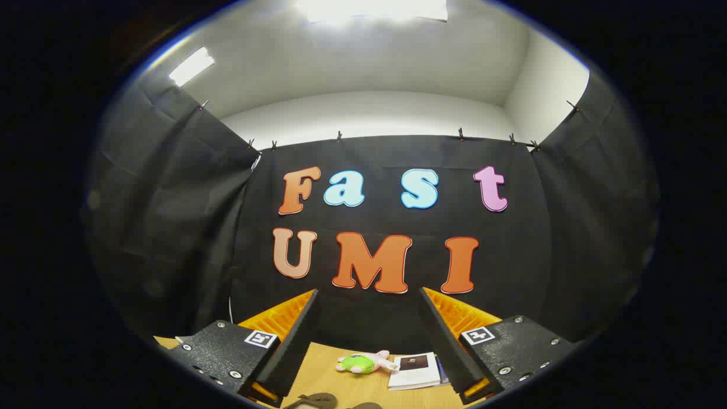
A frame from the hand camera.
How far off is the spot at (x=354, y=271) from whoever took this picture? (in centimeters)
roughly 83.1 cm
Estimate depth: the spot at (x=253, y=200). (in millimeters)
roughly 1143 mm
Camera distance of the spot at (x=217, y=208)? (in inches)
roughly 36.7 in
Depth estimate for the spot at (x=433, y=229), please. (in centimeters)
roughly 82.8 cm
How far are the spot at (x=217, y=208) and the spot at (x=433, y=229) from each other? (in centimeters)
roughly 122.2 cm
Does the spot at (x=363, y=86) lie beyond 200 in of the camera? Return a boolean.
false
